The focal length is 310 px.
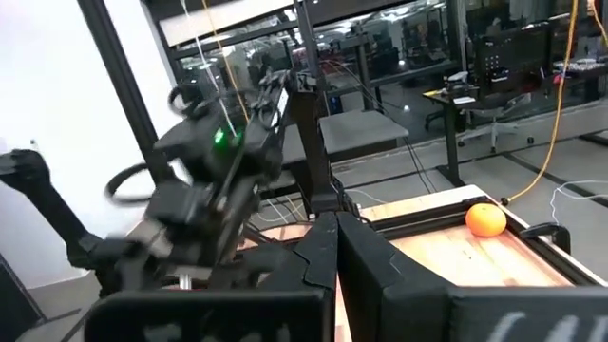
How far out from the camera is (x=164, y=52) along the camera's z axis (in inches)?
137.17

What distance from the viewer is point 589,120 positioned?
3.30m

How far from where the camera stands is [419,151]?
3629 millimetres

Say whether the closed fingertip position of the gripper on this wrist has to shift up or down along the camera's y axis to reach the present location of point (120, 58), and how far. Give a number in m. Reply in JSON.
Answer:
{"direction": "up", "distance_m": 0.243}

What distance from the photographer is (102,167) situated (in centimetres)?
287.7

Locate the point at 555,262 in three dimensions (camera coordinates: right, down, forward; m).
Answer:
(0.439, 0.166, 0.548)

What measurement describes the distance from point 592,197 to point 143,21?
4.22 m

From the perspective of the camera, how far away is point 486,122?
3.49m

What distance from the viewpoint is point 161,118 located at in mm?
3318

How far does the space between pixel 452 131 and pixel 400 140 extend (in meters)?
1.77

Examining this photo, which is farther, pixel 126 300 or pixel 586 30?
pixel 586 30

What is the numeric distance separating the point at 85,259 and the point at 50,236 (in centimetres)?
232.0

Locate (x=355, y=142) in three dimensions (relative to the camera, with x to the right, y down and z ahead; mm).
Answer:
(161, -97, 1095)

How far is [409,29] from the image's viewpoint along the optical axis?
11.346 ft

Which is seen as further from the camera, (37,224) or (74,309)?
(37,224)

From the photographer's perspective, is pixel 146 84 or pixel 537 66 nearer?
pixel 537 66

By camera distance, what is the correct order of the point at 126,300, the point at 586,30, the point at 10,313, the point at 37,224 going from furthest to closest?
the point at 586,30
the point at 37,224
the point at 10,313
the point at 126,300

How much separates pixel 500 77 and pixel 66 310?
11.244 ft

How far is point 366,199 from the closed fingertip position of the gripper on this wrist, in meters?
2.80

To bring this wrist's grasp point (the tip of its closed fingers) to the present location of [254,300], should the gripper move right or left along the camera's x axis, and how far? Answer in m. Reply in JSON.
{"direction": "left", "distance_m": 0.017}

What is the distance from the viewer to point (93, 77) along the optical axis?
9.176 ft

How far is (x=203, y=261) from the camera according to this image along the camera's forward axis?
276 millimetres

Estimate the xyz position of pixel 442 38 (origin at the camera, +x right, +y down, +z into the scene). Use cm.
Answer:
(149.9, -150.0, 348.5)

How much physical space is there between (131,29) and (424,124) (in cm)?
335.7

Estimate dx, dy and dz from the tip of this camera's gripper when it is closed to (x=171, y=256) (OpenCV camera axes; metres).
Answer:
(-0.133, 0.058, 0.162)

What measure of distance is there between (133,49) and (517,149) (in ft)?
13.06

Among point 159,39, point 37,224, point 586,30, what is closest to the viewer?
point 37,224
